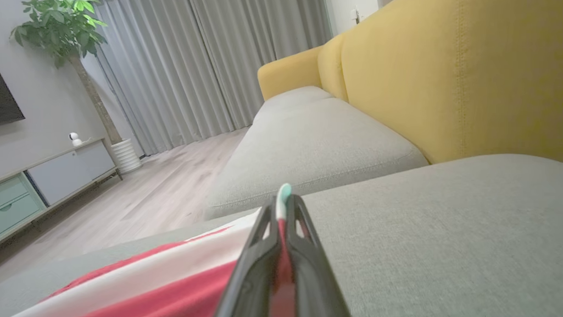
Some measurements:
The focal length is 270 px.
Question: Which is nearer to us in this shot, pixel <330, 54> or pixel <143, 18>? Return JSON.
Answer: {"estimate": "pixel <330, 54>"}

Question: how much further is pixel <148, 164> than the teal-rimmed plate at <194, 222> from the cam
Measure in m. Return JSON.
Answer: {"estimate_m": null}

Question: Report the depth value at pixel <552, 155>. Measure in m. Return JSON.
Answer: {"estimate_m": 0.50}

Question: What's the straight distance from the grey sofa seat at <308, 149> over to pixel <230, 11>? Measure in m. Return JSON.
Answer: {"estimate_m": 3.33}

